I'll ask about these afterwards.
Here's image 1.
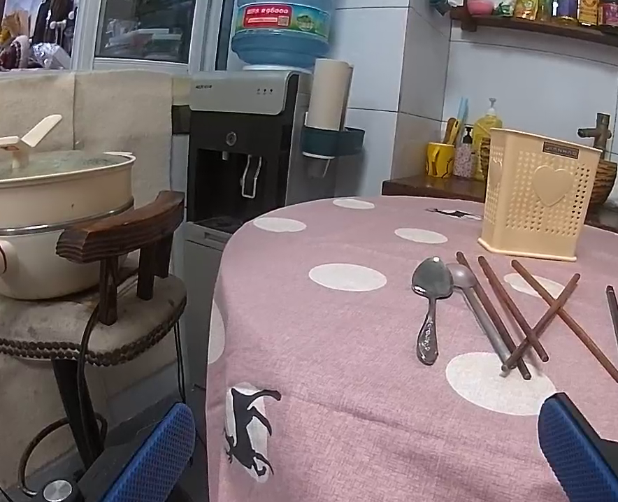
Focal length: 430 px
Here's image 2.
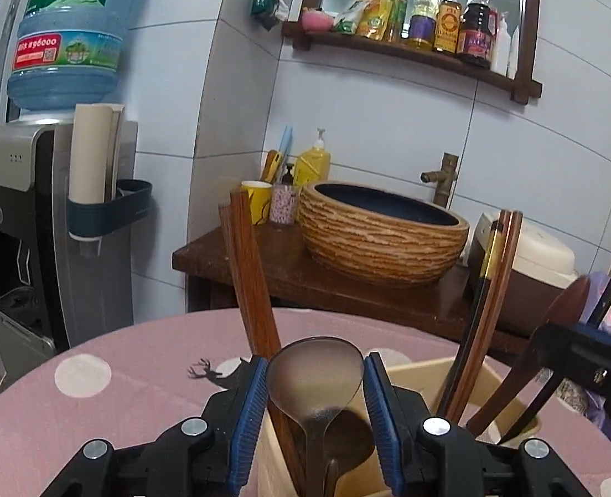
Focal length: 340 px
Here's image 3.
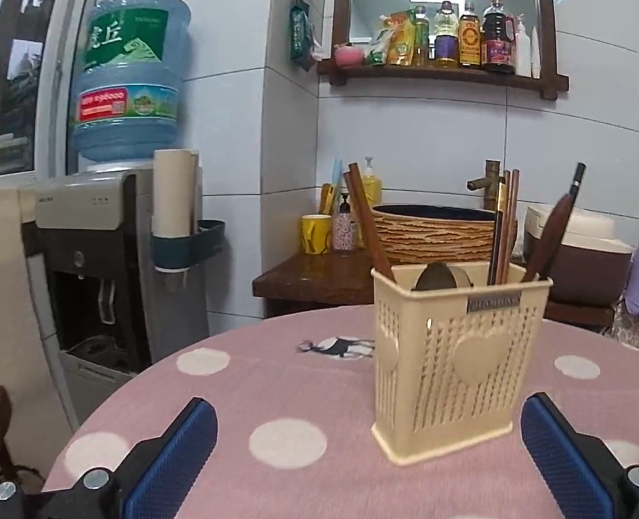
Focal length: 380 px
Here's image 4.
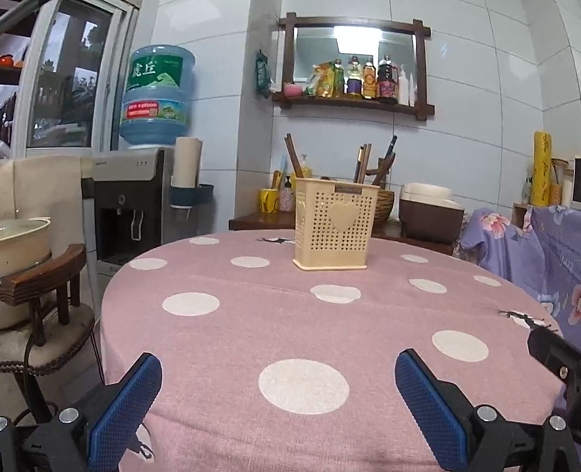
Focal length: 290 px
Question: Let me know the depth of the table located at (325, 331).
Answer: 11.4 inches

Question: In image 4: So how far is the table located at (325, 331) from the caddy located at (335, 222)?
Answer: 9.3 inches

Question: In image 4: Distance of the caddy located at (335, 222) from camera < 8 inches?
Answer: no

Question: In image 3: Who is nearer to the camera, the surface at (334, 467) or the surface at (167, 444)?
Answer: the surface at (167, 444)

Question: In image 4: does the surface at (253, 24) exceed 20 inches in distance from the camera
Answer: yes

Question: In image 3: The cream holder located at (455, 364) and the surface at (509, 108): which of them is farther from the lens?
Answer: the surface at (509, 108)

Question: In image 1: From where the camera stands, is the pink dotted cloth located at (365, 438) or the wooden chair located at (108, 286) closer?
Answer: the pink dotted cloth

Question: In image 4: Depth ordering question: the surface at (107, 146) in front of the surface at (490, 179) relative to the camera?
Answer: yes

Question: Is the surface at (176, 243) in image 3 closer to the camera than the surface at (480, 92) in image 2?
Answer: yes

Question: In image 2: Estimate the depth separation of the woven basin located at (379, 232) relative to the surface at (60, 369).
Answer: 11.4 inches

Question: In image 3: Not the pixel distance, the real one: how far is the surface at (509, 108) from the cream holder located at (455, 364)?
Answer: 40.3 inches

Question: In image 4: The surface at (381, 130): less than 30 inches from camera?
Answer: no

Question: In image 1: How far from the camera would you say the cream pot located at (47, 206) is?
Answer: 18.0 inches

